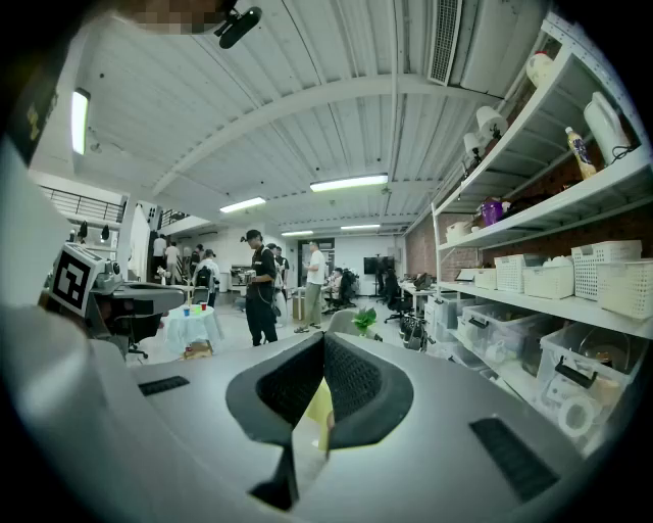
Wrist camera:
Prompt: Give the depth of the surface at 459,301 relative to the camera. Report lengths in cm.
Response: 114.1 centimeters

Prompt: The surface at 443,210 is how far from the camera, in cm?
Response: 150.8 centimeters

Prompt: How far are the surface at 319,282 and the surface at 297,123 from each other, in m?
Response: 2.570 meters

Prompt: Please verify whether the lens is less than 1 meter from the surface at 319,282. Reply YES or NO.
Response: NO

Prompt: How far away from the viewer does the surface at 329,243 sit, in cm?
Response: 531.6 centimeters

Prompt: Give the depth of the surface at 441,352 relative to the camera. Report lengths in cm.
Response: 119.0 centimeters

